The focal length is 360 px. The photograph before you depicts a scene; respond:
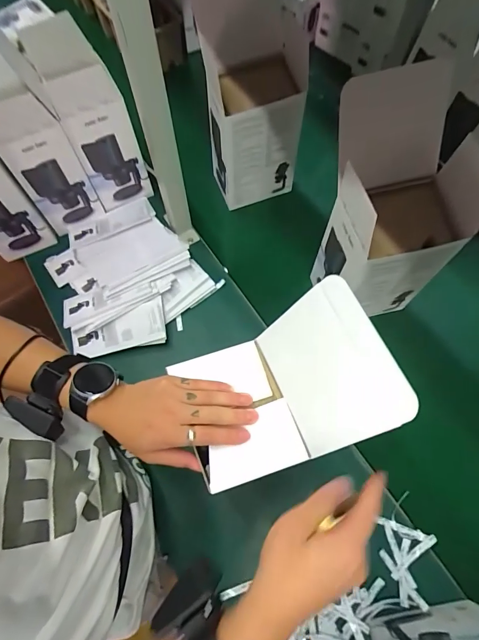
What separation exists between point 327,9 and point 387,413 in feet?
3.424

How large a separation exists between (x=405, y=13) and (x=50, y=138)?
0.746 m

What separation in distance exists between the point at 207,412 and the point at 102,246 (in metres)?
0.508

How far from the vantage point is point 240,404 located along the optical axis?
1.309 feet

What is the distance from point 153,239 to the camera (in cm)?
73.2

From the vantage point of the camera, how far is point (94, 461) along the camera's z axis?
40.9 centimetres

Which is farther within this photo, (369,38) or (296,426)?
(369,38)

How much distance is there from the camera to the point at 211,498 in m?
0.573

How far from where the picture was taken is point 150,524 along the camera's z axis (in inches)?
18.40

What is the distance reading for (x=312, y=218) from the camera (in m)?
0.847

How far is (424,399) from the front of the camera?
71.4 cm

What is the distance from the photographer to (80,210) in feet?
2.449

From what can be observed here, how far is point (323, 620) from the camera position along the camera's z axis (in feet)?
1.655

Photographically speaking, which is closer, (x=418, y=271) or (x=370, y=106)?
(x=370, y=106)

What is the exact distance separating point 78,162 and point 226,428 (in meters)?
0.570

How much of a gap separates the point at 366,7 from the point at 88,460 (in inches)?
41.14

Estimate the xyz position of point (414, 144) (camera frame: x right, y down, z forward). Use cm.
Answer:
(22.9, -23.0, 49.9)

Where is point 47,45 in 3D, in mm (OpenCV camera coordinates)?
(-326, -461, 602)

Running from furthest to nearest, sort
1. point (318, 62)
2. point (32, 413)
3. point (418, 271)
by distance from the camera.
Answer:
point (318, 62)
point (418, 271)
point (32, 413)

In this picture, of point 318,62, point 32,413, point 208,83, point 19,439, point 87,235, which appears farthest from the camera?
point 318,62

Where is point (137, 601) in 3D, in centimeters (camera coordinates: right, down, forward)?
(-12.8, 35.0, 42.7)

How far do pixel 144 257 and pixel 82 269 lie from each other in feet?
0.437

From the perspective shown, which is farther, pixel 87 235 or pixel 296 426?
pixel 87 235
